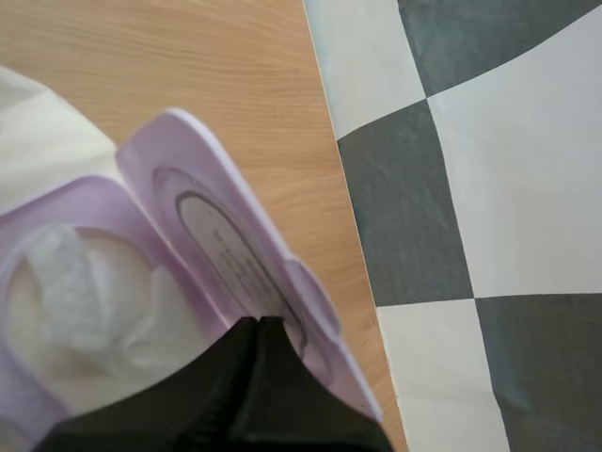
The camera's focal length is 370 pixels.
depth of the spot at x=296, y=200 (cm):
29
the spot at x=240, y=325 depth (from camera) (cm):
11
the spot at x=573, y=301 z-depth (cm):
21
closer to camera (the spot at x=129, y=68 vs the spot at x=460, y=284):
spot at x=129, y=68
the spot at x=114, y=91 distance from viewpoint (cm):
21
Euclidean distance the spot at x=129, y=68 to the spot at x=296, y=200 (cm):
15
